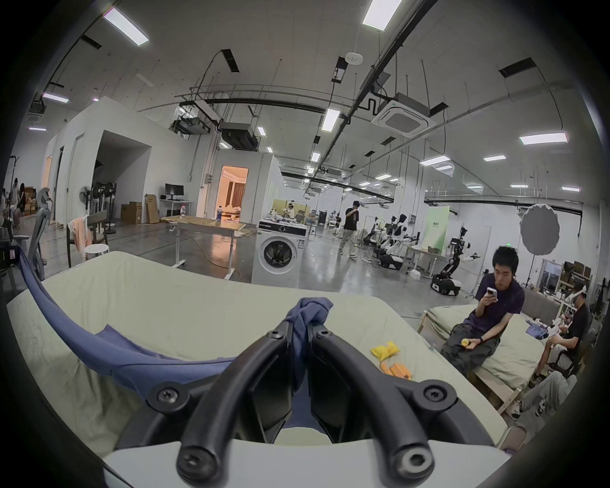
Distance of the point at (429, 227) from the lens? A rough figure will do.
4.7 m
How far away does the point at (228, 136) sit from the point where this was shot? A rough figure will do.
5.0 m
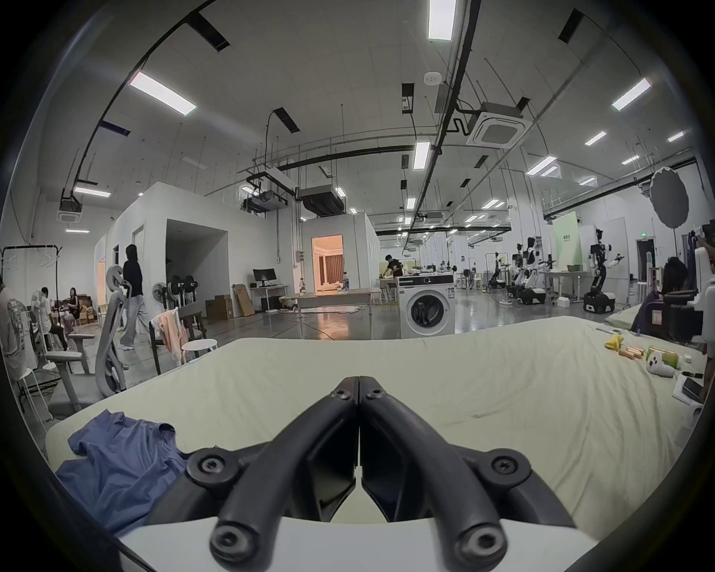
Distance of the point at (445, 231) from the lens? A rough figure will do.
7.6 m
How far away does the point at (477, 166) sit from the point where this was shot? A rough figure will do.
6.9 m
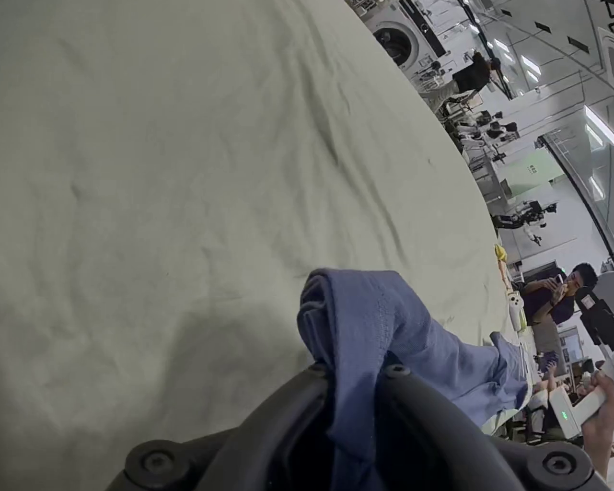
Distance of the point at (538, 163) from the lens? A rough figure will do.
4.1 m
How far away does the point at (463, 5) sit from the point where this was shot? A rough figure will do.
4.8 m
